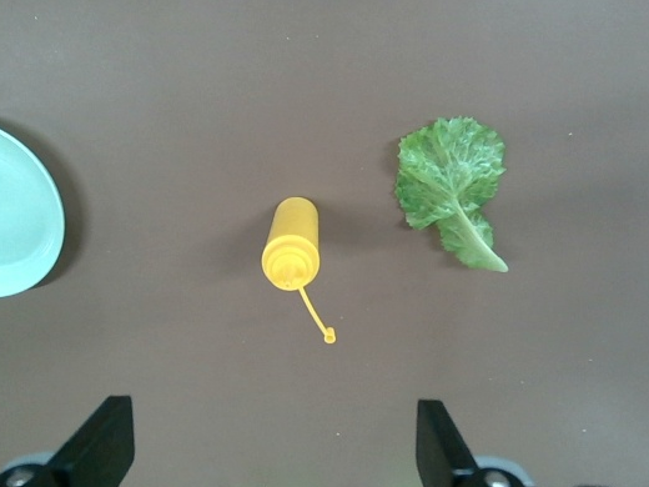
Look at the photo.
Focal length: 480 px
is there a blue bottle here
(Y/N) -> N
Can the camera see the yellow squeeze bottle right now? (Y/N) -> Y
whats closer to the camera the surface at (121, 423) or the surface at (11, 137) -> the surface at (121, 423)
